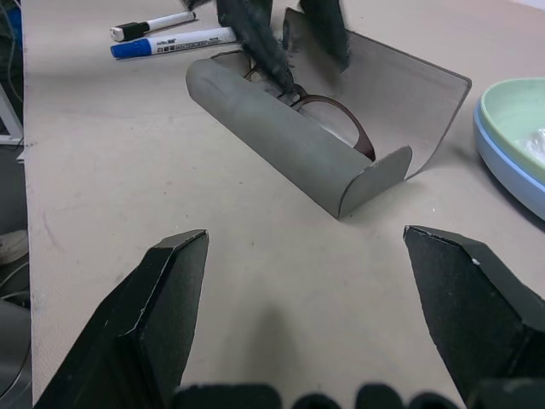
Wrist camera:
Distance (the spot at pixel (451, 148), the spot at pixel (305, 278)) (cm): 15.1
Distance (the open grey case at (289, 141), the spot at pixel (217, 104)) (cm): 6.7
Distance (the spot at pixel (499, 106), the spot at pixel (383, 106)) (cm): 8.8
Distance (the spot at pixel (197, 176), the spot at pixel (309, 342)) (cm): 10.7
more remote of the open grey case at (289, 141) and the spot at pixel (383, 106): spot at pixel (383, 106)
